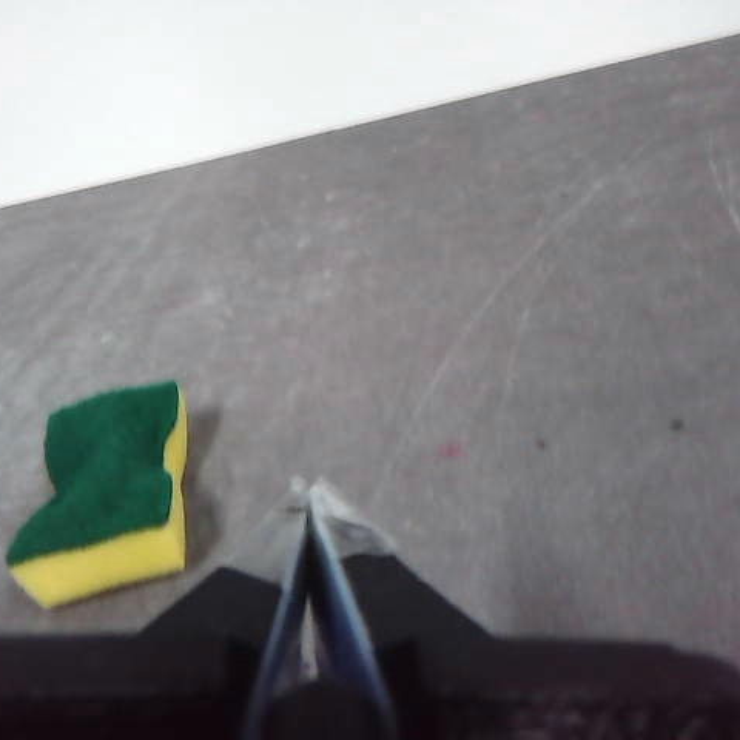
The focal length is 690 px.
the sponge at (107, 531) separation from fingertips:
16.0 cm
